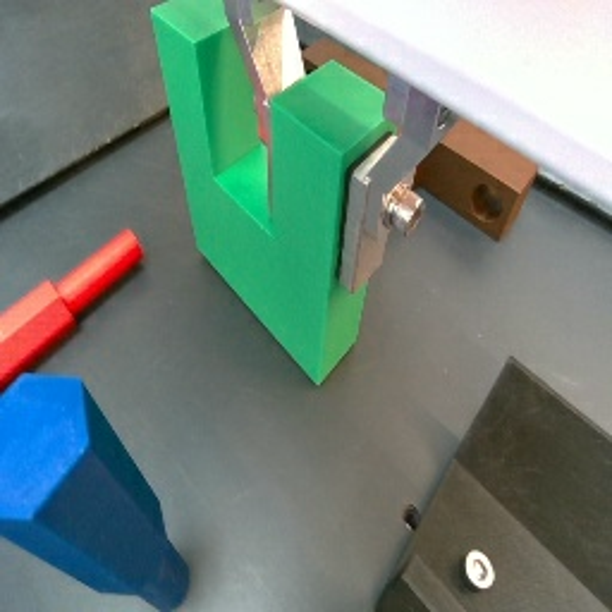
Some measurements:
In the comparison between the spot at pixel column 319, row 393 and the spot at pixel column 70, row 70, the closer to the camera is the spot at pixel column 319, row 393.
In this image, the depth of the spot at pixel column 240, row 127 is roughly 181 millimeters.
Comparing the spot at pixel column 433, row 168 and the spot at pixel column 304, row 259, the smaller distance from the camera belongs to the spot at pixel column 304, row 259.
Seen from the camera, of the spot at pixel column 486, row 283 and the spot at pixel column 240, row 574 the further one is the spot at pixel column 486, row 283.
